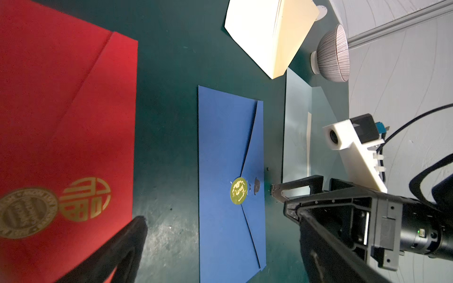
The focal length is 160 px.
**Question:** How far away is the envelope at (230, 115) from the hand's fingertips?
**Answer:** About 12.0 centimetres from the envelope at (230, 115).

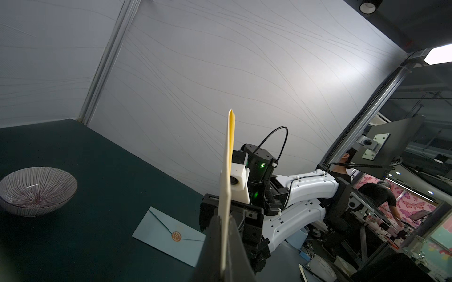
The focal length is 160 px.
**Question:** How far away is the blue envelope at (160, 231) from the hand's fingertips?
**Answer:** About 45.0 centimetres from the blue envelope at (160, 231).

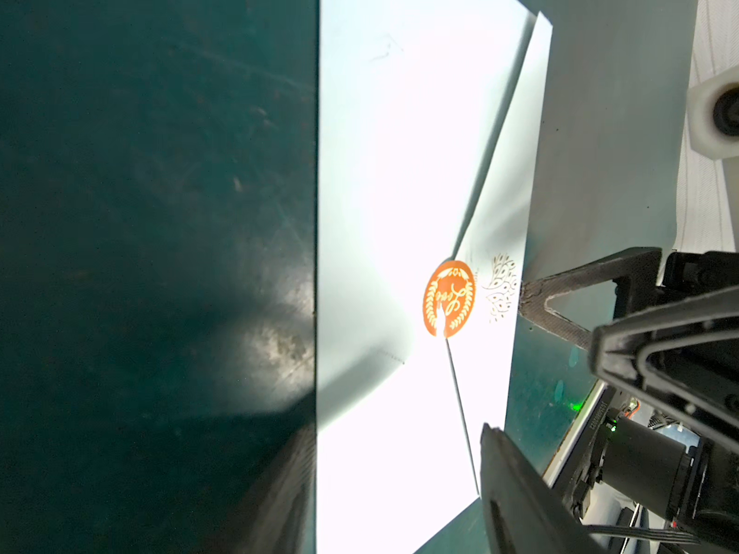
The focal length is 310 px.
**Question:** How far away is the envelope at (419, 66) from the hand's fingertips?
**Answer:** About 11.1 centimetres from the envelope at (419, 66).

